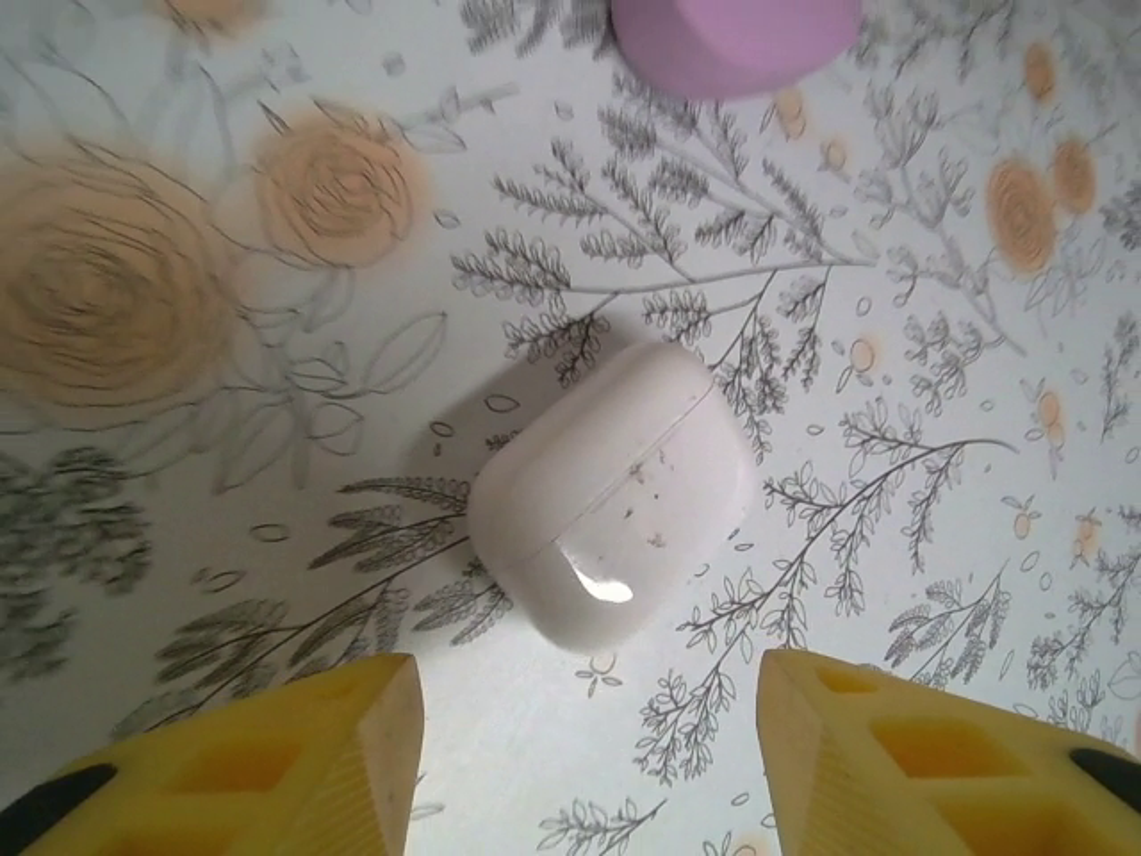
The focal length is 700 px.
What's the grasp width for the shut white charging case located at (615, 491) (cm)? Looks like 5.6 cm.
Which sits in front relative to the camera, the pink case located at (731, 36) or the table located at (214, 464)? The table, it seems.
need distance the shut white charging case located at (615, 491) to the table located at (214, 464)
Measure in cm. It's about 6.7 cm.
